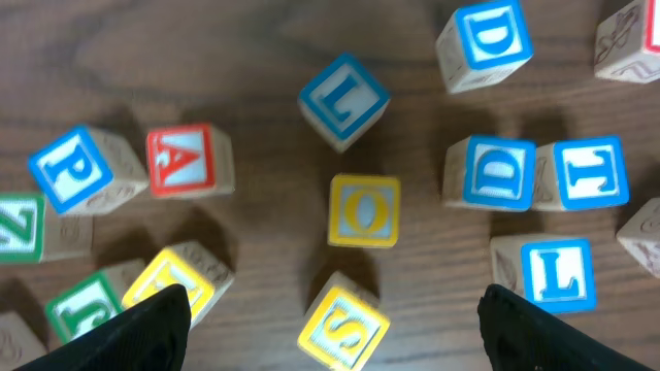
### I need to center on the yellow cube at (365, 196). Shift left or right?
Right

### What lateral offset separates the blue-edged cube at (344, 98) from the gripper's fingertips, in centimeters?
Right: 0.6 cm

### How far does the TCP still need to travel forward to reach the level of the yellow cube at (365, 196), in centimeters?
5.7 cm

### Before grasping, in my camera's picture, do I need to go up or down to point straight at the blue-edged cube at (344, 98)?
Up

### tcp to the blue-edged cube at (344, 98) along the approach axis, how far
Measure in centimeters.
8.0 cm

